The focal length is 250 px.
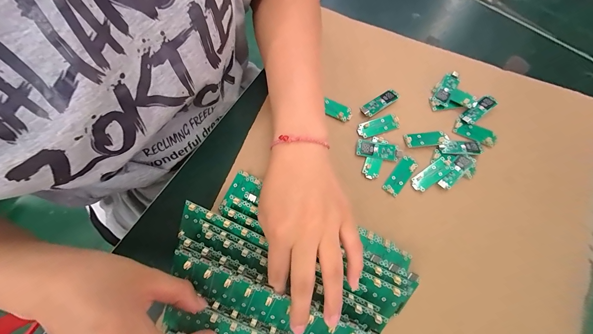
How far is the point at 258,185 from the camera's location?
0.272 meters

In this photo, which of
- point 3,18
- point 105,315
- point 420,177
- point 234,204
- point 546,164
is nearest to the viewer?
point 3,18

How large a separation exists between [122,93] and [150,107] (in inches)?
0.99

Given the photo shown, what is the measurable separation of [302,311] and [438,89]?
0.294 m

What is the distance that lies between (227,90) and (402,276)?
0.860ft

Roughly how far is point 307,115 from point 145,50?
13.1cm

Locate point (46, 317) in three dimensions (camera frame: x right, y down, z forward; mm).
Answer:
(-167, 100, 168)

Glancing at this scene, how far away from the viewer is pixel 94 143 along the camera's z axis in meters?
0.180

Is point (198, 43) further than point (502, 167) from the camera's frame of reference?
No

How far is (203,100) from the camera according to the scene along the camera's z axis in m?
0.259

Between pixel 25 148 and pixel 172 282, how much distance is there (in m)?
0.135

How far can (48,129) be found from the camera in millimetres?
158

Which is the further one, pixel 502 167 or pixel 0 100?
pixel 502 167

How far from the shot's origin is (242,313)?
23.0 centimetres

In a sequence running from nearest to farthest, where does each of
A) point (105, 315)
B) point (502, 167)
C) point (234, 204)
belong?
point (105, 315)
point (234, 204)
point (502, 167)

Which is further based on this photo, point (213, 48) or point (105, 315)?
point (213, 48)

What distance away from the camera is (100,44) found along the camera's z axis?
150mm

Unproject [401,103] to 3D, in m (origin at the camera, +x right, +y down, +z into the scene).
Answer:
(0.132, -0.079, 0.315)

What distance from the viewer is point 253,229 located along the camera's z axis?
0.243 metres

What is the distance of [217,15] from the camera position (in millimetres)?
203

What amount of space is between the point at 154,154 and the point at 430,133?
319mm

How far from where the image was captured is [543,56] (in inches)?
14.05

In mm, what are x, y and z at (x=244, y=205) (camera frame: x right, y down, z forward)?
(-52, 38, 250)
